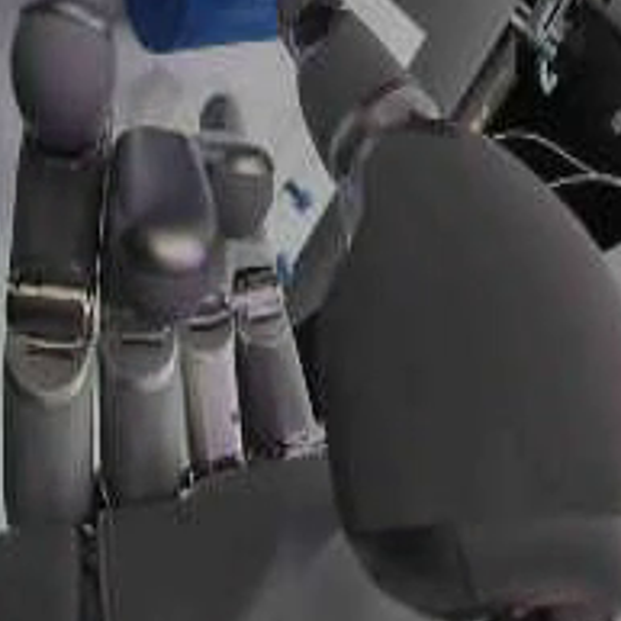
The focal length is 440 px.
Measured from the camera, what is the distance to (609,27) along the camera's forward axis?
0.893m

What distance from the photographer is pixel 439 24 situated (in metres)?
0.361

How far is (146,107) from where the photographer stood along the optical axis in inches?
6.01

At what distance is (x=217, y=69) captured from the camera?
170 millimetres

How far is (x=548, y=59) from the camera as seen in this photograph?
101.7 cm

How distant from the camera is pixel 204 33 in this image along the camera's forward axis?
0.368ft

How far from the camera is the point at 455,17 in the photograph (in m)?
0.389

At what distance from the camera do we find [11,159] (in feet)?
0.393

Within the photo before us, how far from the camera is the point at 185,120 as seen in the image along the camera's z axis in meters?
0.174
